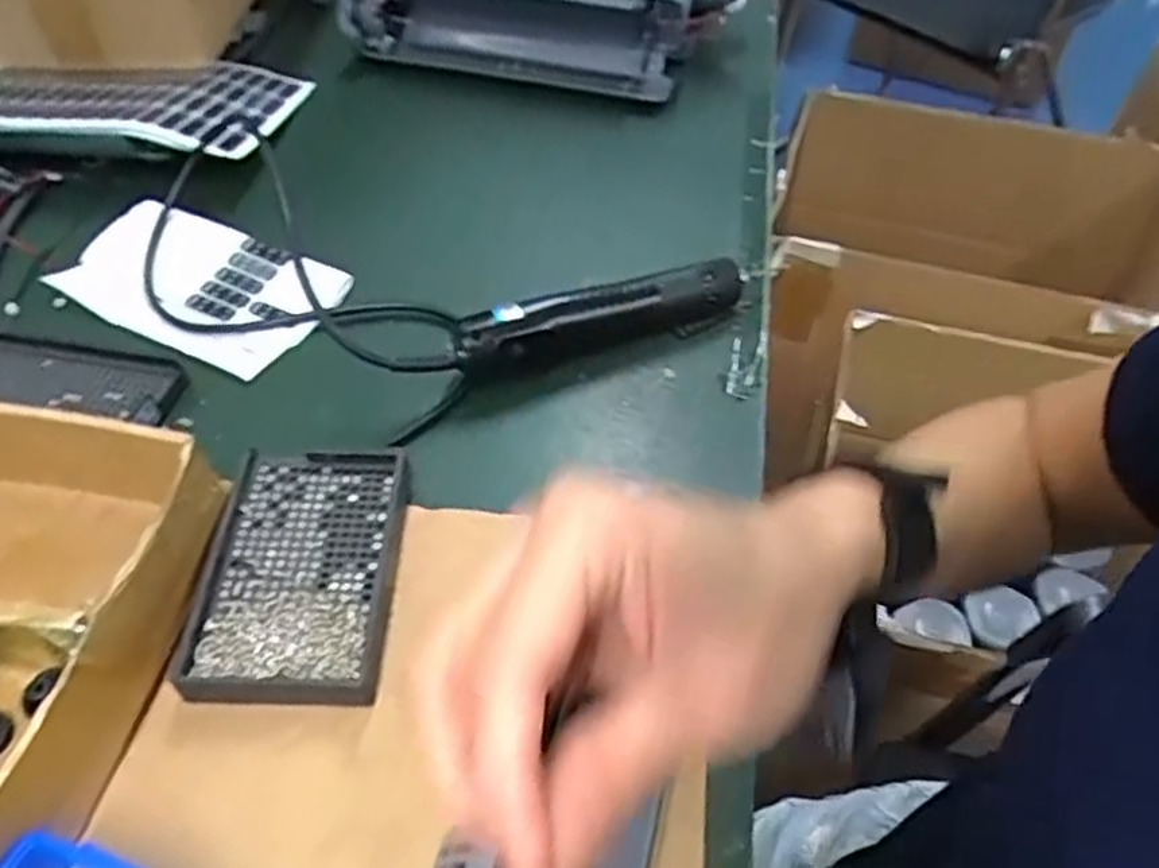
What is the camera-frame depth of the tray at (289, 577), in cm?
43.1
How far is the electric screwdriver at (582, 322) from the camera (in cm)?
55.5
